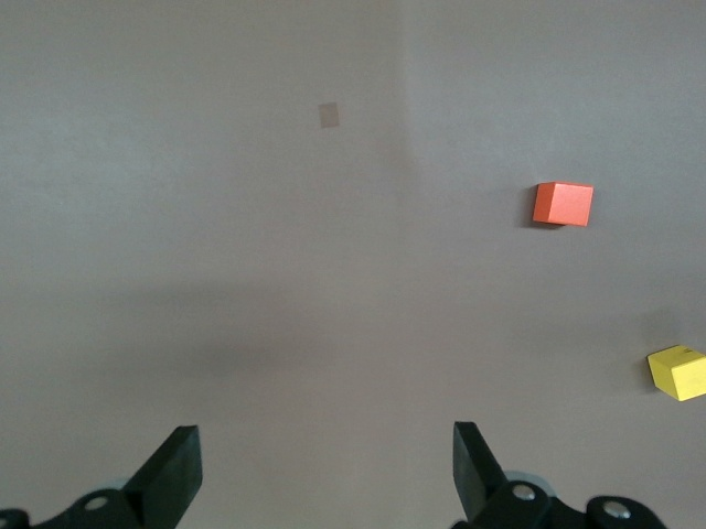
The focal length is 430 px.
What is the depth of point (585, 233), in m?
0.566
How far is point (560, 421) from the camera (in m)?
0.606
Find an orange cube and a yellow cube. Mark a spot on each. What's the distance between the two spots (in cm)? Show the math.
Orange cube: pixel (564, 204), depth: about 51.4 cm
Yellow cube: pixel (677, 371), depth: about 54.8 cm
Gap in the image plane: about 26.8 cm
Depth gap = 54.8 - 51.4 = 3.4 cm
Straight-line distance = sqrt(gap in the image plane^2 + depth gap^2) = sqrt(26.8^2 + 3.4^2) = 27.0 cm
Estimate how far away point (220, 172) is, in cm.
55.4
